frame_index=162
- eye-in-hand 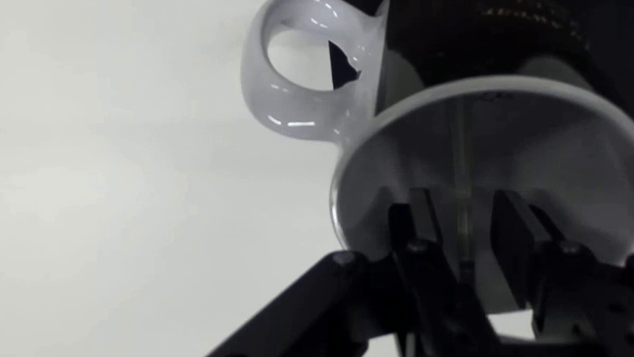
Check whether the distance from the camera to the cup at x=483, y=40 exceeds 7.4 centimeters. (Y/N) Y.
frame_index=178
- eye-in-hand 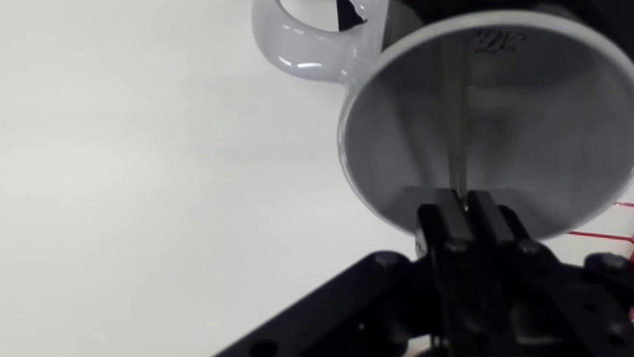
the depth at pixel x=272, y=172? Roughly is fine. 30 centimeters.
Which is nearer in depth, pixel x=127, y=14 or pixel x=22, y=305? Pixel x=127, y=14.
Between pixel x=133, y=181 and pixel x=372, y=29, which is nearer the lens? Pixel x=372, y=29.
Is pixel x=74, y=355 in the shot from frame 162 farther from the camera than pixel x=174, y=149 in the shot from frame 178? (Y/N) Y.
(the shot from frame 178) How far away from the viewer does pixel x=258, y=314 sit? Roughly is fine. 41 centimeters.
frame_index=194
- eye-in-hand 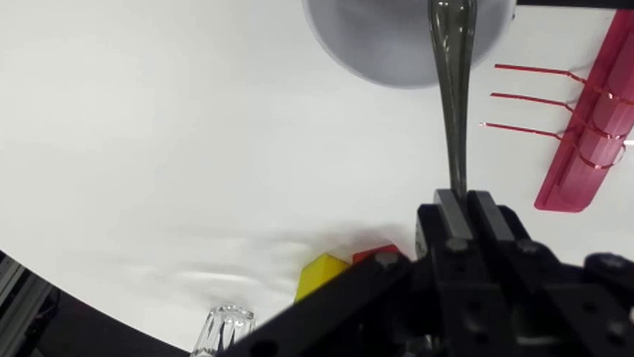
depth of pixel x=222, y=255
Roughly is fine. 55 centimeters.
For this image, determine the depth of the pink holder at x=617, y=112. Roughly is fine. 31 centimeters.
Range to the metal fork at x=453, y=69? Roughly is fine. 18 centimeters.
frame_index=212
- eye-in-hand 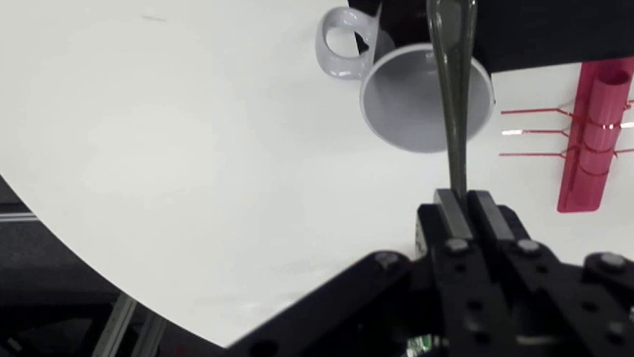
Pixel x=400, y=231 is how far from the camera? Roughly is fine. 57 centimeters.
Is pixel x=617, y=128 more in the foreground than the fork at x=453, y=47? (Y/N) N.
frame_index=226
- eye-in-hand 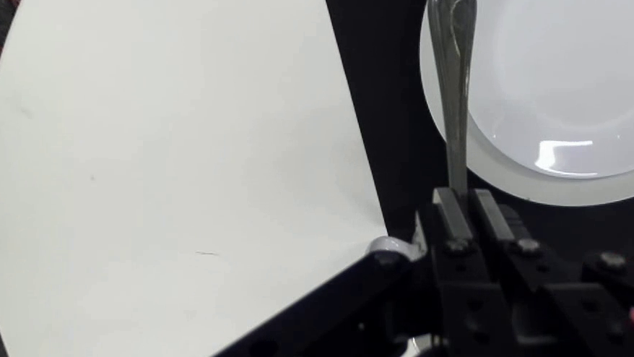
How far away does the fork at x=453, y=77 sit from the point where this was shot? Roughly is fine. 18 centimeters.
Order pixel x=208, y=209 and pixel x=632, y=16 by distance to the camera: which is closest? Pixel x=632, y=16.
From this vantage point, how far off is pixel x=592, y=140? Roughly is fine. 35 centimeters.
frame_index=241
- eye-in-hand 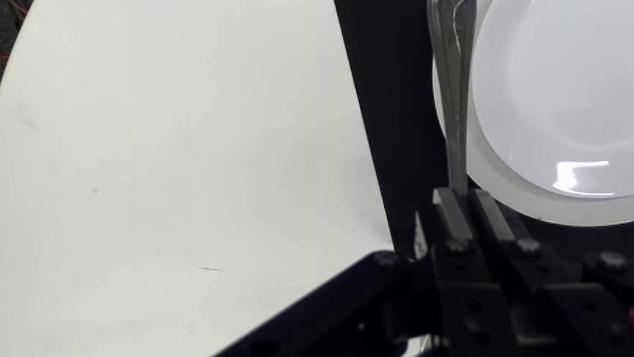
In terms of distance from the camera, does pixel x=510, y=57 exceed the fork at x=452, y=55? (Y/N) Y.
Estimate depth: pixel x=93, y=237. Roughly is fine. 45 centimeters.
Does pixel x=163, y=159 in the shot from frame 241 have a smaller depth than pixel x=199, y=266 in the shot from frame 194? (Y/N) Y.
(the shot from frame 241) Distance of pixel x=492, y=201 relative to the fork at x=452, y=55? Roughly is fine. 6 centimeters.
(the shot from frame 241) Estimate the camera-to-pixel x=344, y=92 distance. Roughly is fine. 36 centimeters.
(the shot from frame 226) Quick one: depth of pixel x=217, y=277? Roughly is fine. 47 centimeters.
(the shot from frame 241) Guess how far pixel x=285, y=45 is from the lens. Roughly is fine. 35 centimeters.
